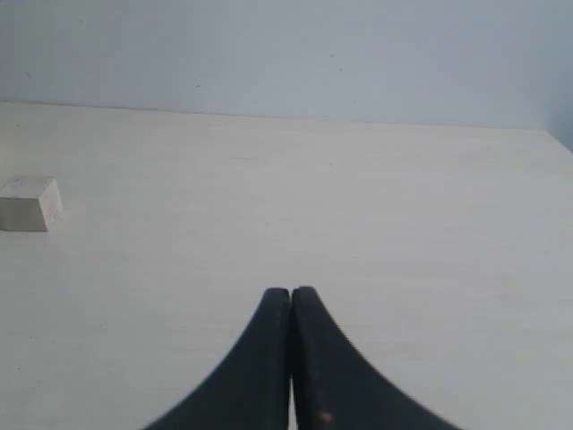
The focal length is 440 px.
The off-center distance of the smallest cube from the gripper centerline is 9.0 inches left.
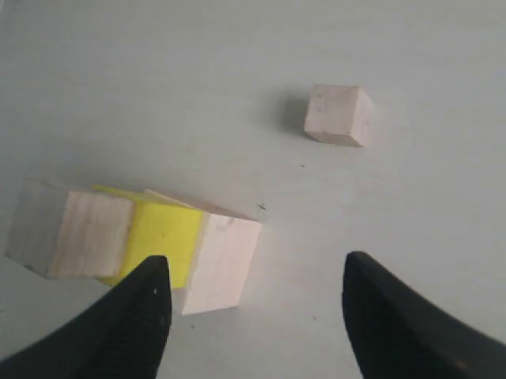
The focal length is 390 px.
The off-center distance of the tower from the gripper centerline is 3.0 inches left.
